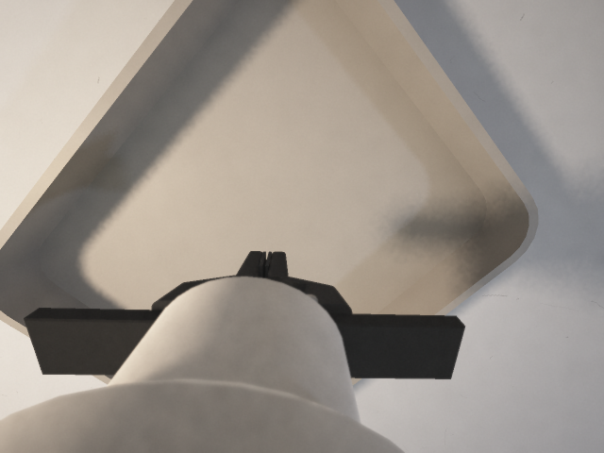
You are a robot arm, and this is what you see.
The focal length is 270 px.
i need the depth for the surface at (167, 224)
19.9 centimetres, roughly.
From where this photo was taken, how far away is the surface at (60, 252)?
Approximately 20.2 centimetres.
Report the depth value at the surface at (512, 142).
Close to 19.4 centimetres.
Taking depth into account, what's the distance between the tray at (271, 169) and the surface at (60, 252)?
About 16.8 centimetres, straight-line.
Given 11 centimetres, is the tray at (271, 169) nearer the camera than that? Answer yes or no.
No.
Please give distance of the surface at (557, 6) from the surface at (492, 192).
The distance is about 11.9 centimetres.
Could you check which is nearer to the camera, the surface at (64, 285) or the surface at (557, 6)?
Looks like the surface at (557, 6).
